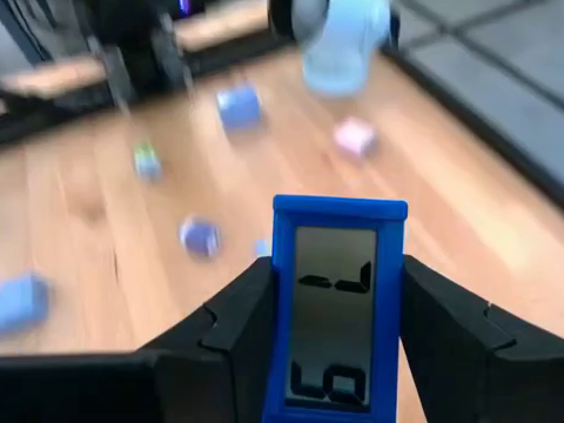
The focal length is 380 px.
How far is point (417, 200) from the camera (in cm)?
45.9
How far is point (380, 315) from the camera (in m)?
0.095
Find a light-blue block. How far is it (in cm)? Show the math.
Pixel: (13, 303)
Edges: (2, 284), (19, 329)
Size in pixels = √((19 - 2)² + (329 - 284)²) = 48 px
Real size ≈ 5.0 cm
Distance from the camera = focal length · real size / size in pixels = 380 · 5.0 / 48 = 39.6 cm
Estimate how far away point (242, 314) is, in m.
0.071
